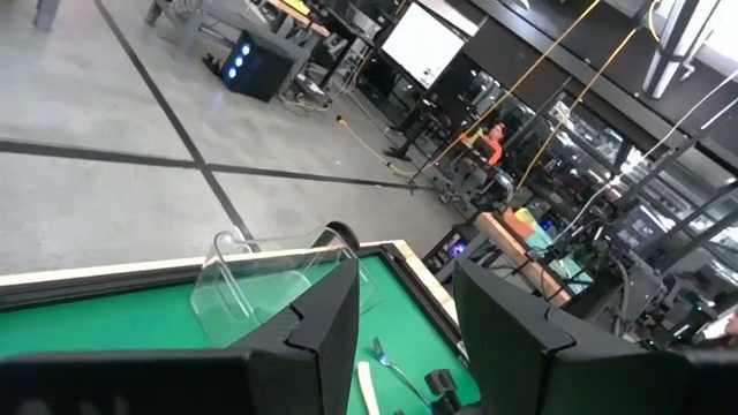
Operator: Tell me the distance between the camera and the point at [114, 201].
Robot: 1.64 meters.
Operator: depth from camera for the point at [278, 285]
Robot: 0.63 meters.
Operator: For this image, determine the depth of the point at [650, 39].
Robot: 4.20 meters.
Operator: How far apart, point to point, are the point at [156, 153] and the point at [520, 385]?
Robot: 2.35 meters.
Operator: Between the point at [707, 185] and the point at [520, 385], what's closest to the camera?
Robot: The point at [520, 385].
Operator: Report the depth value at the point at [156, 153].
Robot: 2.05 meters.
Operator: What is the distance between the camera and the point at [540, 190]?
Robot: 4.64 meters.
